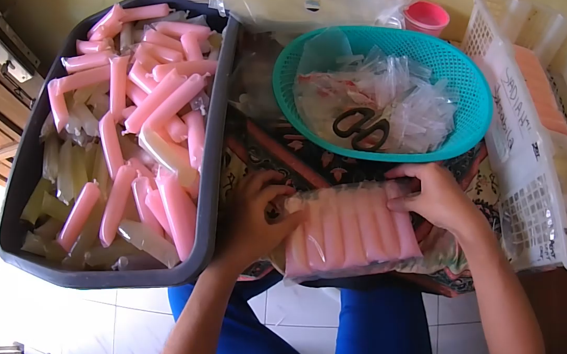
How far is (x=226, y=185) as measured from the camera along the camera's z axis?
484 mm

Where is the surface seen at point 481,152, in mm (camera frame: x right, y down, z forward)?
(332, -51, 469)

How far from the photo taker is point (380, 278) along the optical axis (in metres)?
0.506

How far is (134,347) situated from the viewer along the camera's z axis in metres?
1.125

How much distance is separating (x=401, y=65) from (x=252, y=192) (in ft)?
1.050

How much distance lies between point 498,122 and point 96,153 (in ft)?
2.045

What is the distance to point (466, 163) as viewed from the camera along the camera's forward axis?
46.6cm

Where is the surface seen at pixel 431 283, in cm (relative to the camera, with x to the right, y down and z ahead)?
(24.5, 17.0, 47.1)

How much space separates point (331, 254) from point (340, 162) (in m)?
0.146

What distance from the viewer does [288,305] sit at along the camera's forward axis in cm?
105.0

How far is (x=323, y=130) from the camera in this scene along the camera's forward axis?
0.503 metres

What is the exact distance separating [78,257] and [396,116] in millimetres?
507

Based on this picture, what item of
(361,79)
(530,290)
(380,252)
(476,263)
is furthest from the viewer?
(530,290)

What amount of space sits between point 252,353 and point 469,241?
1.383ft

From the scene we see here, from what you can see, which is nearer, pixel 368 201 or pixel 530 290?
pixel 368 201

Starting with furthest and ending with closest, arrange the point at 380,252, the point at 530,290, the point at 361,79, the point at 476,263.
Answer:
the point at 530,290 → the point at 361,79 → the point at 380,252 → the point at 476,263

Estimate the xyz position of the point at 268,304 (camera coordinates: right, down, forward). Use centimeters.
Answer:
(-5.5, 44.2, 105.9)

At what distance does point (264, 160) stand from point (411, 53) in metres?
0.305

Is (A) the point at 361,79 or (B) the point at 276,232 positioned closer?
(B) the point at 276,232

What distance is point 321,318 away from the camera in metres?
1.027

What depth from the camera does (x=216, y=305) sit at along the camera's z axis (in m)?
0.371

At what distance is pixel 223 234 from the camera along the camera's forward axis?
412 millimetres
